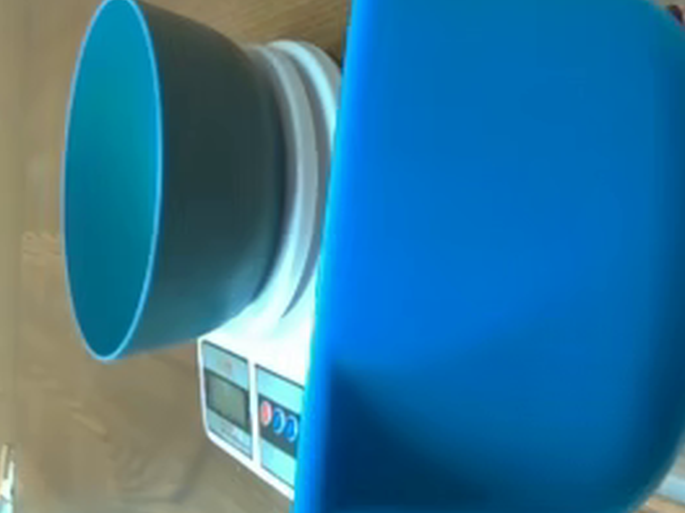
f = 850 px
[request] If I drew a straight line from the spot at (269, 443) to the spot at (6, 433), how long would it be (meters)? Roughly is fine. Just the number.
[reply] 0.84
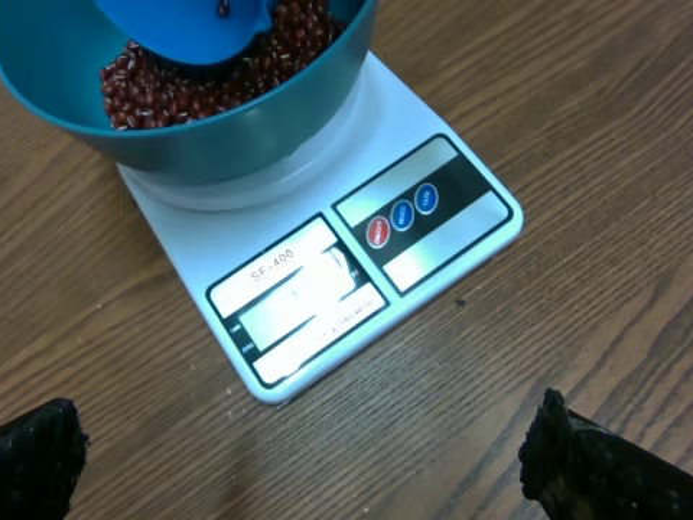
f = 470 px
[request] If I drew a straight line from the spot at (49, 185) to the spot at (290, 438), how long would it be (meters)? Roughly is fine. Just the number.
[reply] 0.21
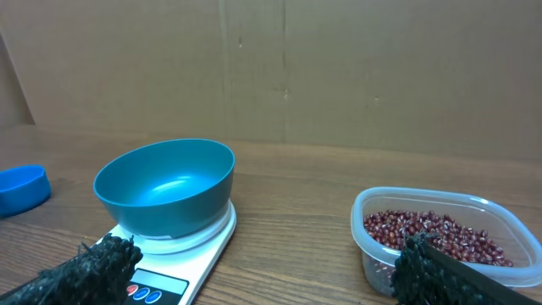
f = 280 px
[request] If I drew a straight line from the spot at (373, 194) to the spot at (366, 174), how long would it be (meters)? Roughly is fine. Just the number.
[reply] 0.19
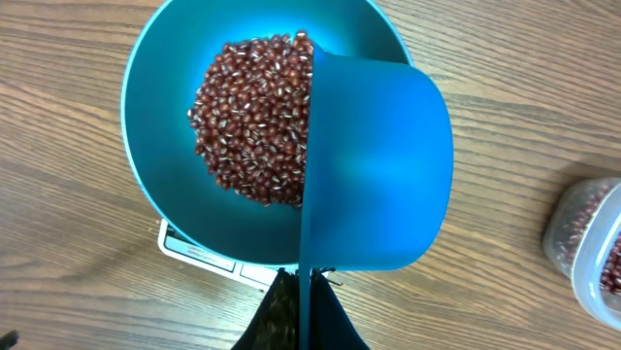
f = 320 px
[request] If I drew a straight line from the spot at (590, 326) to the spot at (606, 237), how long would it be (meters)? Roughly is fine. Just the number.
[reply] 0.15
